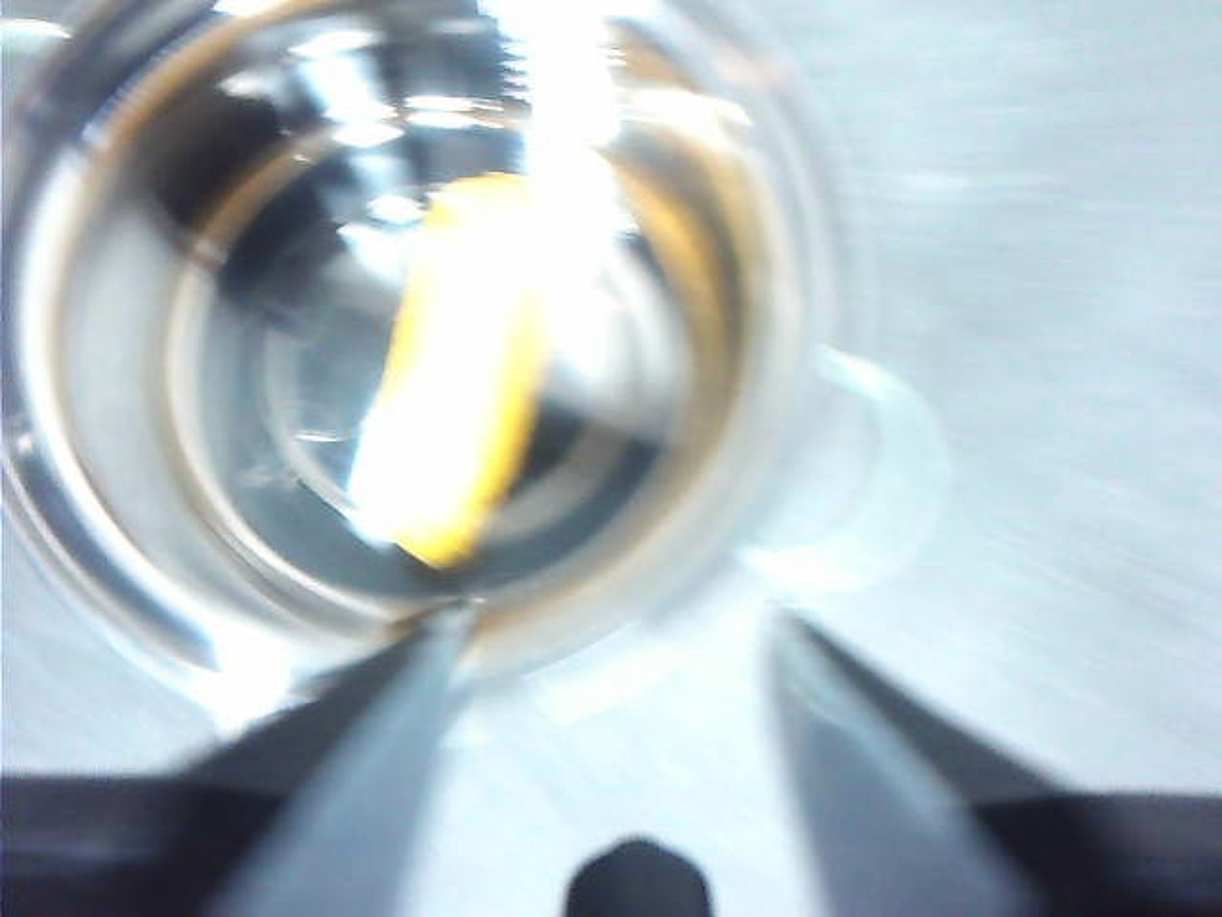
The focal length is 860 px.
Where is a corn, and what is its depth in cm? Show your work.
Pixel: (449, 411)
Edge pixels: (408, 553), (523, 176)
Apparent size = √((523 - 408)² + (553 - 176)²) = 394 px
Actual size ≈ 14.1 cm
Depth = focal length · actual size / apparent size = 860 · 14.1 / 394 = 30.8 cm
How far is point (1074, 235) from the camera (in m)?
0.402
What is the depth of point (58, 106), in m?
0.243
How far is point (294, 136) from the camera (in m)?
0.297
